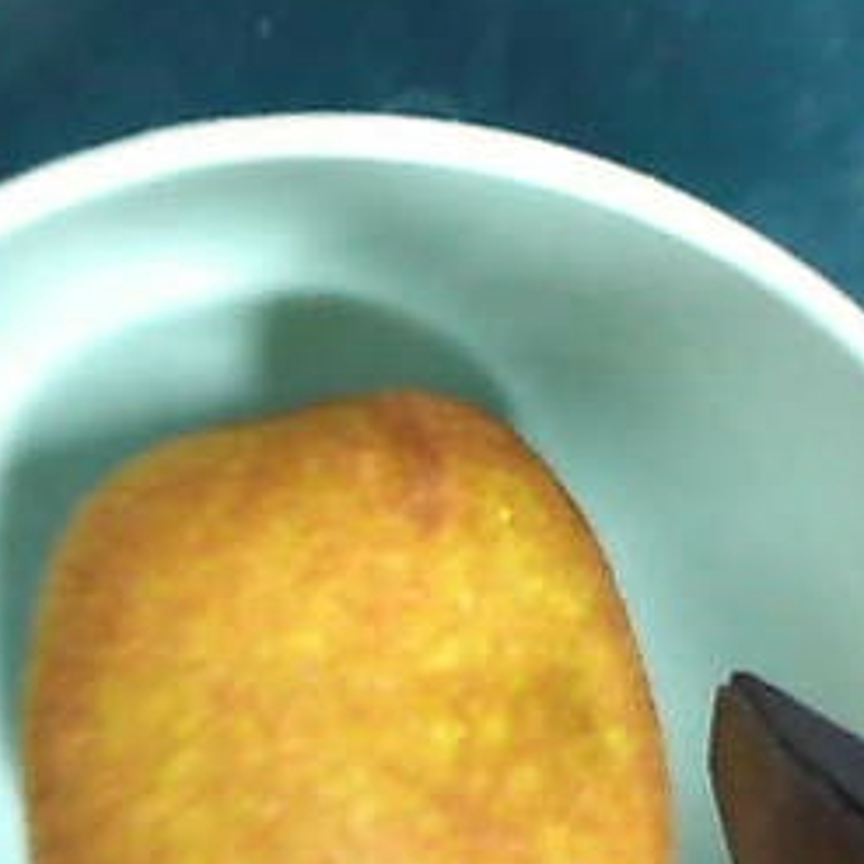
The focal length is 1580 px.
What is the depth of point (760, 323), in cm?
13.8
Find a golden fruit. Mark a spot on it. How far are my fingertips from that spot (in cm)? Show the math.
Where the fingertips would meet: at (217, 730), depth ≈ 12.3 cm
Golden fruit: at (348, 781), depth ≈ 13.0 cm
Forward = object depth - fingertip depth = 13.0 - 12.3 = 0.7 cm
Right of the fingertips ≈ 1.1 cm
Down from the fingertips ≈ 0.6 cm
Straight-line distance = √(forward² + right² + down²) = √(0.7² + 1.1² + 0.6²) = 1.4 cm
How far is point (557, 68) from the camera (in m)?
0.175
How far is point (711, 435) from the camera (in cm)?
16.2
